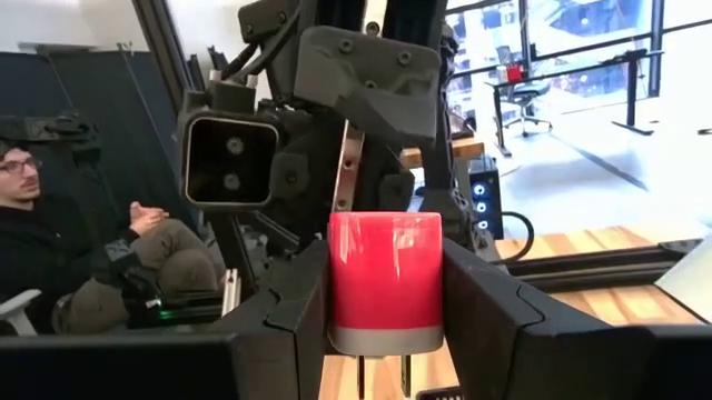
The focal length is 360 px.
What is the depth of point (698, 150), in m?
2.892
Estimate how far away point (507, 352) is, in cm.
6.5
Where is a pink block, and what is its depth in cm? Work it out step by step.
Pixel: (384, 243)
Edges: (385, 212), (385, 355)
Apparent size = 355 - 212 = 143 px
Real size ≈ 3.4 cm
Distance = focal length × real size / apparent size = 360 × 3.4 / 143 = 8.6 cm
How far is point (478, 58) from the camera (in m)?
3.740
